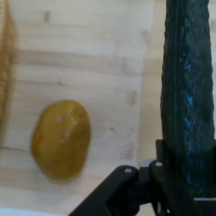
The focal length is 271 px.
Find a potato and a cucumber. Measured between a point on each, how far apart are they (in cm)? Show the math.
Potato: at (60, 138), depth ~ 29.5 cm
Cucumber: at (188, 98), depth ~ 15.8 cm
Gap across the image ~ 11.9 cm
Depth gap = 29.5 - 15.8 = 13.7 cm
Total distance = sqrt(gap across the image**2 + depth gap**2) = sqrt(11.9**2 + 13.7**2) = 18.1 cm
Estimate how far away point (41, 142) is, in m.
0.295
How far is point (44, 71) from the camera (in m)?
0.383
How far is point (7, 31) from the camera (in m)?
0.338
